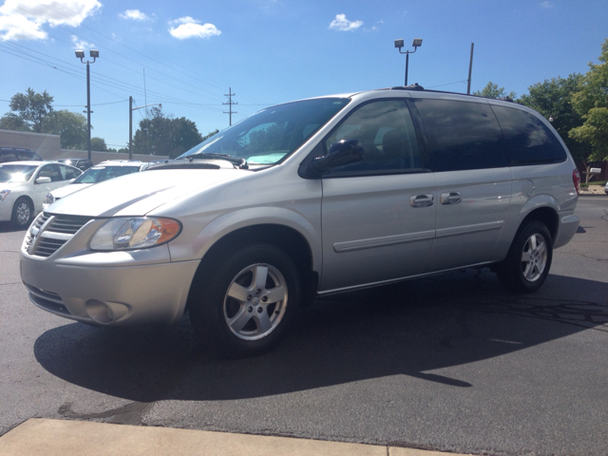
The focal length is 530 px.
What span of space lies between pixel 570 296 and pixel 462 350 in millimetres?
2318

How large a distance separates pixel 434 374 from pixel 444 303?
6.36ft

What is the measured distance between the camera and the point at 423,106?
4652 millimetres

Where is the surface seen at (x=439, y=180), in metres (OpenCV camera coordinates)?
(1.13, -0.39, 4.45)

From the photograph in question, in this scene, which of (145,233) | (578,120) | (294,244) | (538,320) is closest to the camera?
(145,233)

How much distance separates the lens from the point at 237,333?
3.50m

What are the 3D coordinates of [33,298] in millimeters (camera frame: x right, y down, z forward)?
(-1809, 474, 3561)

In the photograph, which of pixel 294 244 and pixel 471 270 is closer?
pixel 294 244

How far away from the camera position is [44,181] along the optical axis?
1210 centimetres

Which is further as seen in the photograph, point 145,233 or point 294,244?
point 294,244

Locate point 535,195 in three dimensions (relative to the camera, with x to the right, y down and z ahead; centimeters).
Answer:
(230, -33, 529)

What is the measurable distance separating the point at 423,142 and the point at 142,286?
8.60 feet

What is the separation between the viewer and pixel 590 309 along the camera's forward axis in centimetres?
504

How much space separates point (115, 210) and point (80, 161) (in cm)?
2596

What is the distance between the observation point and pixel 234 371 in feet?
11.1

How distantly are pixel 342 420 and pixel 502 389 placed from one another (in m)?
1.07

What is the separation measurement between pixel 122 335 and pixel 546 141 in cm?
459

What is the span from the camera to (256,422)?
2730 millimetres

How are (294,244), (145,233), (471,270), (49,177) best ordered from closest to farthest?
(145,233) → (294,244) → (471,270) → (49,177)

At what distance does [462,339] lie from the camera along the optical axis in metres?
4.11

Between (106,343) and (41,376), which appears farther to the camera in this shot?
(106,343)

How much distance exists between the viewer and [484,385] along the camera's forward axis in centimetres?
322

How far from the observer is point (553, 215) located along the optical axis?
18.4ft
